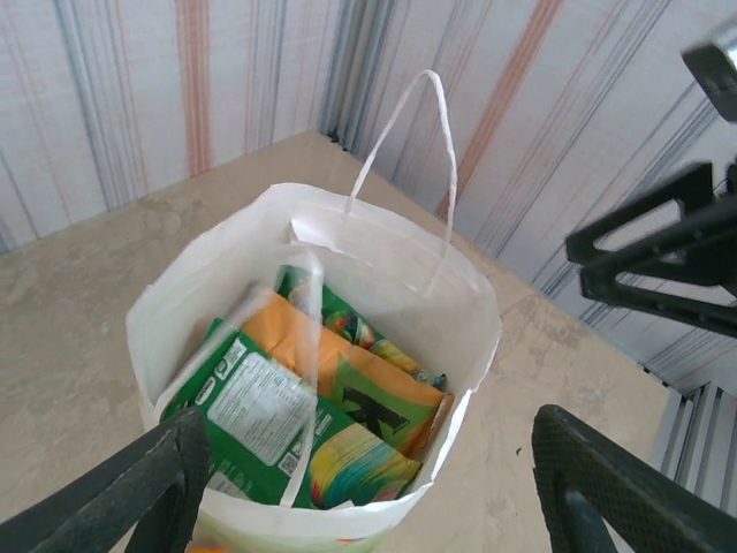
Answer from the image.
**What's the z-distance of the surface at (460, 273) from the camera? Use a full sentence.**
The distance between the lens and the surface at (460, 273) is 29.5 centimeters.

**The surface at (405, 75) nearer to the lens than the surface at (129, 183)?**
nope

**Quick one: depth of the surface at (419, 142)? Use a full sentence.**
From the viewpoint of this photo, the surface at (419, 142) is 76.6 centimeters away.

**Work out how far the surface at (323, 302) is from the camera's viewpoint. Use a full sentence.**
The camera is separated from the surface at (323, 302) by 35.3 centimeters.

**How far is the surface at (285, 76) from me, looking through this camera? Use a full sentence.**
Seen from the camera, the surface at (285, 76) lies at a depth of 68.2 centimeters.

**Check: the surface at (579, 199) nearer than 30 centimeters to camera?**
nope

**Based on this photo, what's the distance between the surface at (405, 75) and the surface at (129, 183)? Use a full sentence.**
The actual distance between the surface at (405, 75) and the surface at (129, 183) is close to 44.8 centimeters.

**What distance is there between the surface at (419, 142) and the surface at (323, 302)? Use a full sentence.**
In the real scene, the surface at (419, 142) and the surface at (323, 302) are separated by 49.8 centimeters, point to point.

